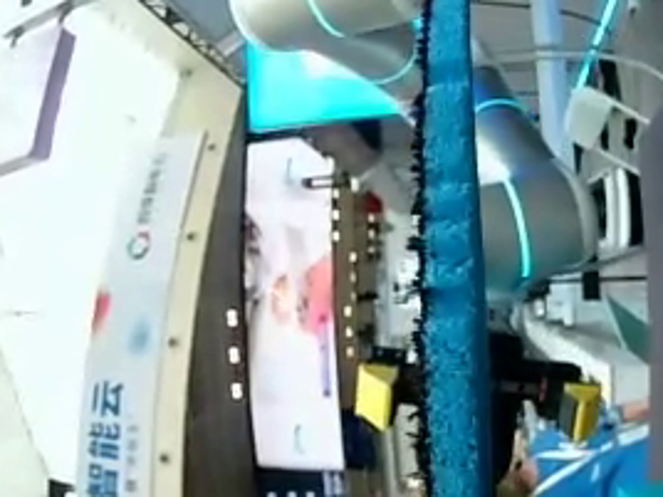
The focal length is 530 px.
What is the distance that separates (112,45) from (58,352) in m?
3.507

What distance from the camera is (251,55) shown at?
164.4 centimetres

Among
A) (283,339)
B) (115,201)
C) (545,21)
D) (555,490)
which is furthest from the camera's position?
(283,339)

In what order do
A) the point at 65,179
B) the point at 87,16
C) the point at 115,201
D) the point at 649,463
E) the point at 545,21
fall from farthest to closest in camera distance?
the point at 115,201 > the point at 65,179 > the point at 87,16 > the point at 545,21 > the point at 649,463

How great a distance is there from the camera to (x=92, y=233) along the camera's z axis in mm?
5875

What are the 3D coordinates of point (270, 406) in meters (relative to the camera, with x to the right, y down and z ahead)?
(-0.892, 2.110, 6.915)

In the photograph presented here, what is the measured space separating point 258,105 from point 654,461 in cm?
150.5

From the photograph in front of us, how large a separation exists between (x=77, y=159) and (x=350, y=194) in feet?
11.743

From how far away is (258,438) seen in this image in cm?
692.8

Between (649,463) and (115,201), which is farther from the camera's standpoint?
(115,201)

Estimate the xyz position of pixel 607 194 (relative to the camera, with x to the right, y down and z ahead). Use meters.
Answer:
(1.669, -0.362, 2.884)

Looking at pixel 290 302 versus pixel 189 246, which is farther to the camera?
pixel 290 302

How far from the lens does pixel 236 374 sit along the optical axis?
6.794 metres

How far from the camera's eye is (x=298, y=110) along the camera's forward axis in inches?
64.56

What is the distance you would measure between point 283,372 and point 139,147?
345.5 centimetres

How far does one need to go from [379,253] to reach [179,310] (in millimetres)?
2854

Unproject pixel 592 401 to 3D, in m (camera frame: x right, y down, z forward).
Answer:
(0.124, 0.074, 0.222)

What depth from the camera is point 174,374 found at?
18.770ft

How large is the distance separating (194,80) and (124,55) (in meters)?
1.015

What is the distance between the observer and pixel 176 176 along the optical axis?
6.037 meters

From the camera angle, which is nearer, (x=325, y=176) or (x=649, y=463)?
(x=649, y=463)

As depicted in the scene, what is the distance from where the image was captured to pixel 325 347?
6.875 meters

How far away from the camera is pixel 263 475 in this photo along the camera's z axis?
22.764 feet
